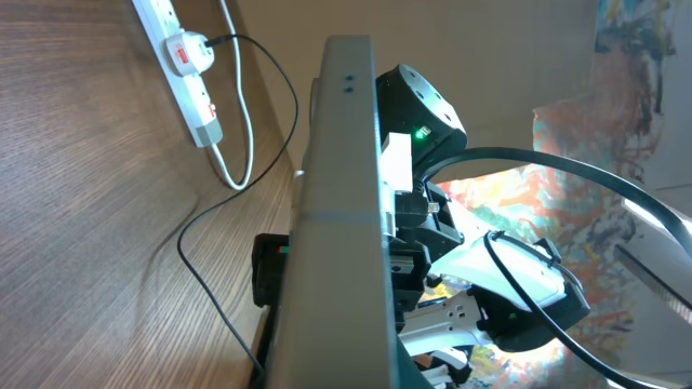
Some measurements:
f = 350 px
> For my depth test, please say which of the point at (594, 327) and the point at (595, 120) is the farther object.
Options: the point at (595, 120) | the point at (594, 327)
the point at (594, 327)
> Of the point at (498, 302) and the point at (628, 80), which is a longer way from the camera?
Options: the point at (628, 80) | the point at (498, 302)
the point at (628, 80)
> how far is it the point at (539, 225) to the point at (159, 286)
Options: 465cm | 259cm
259cm
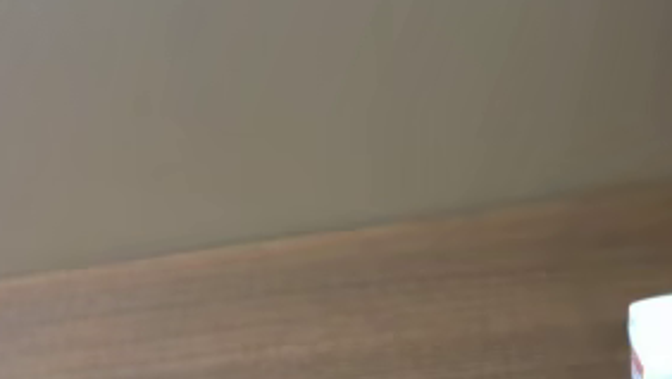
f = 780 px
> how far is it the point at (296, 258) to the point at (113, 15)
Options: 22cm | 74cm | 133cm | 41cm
22cm
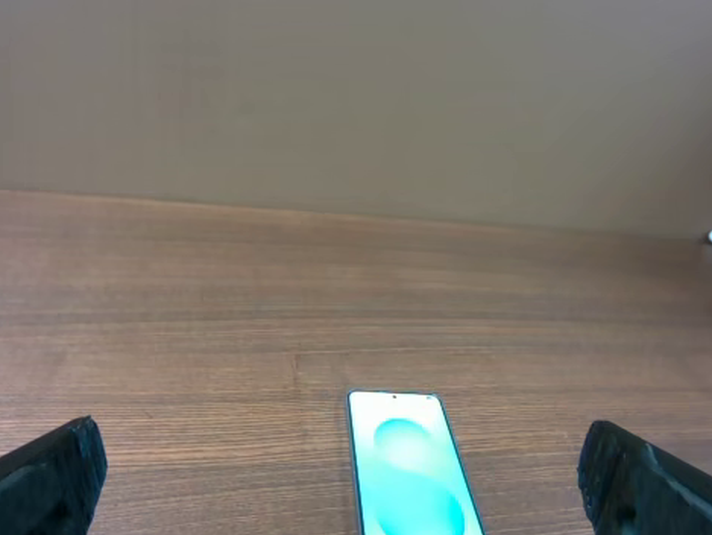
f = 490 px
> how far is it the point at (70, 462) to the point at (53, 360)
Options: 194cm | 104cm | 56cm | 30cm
30cm
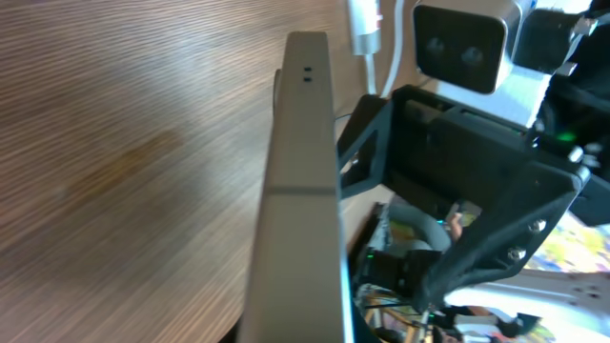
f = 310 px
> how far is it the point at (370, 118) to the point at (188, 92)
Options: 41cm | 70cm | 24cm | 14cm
14cm
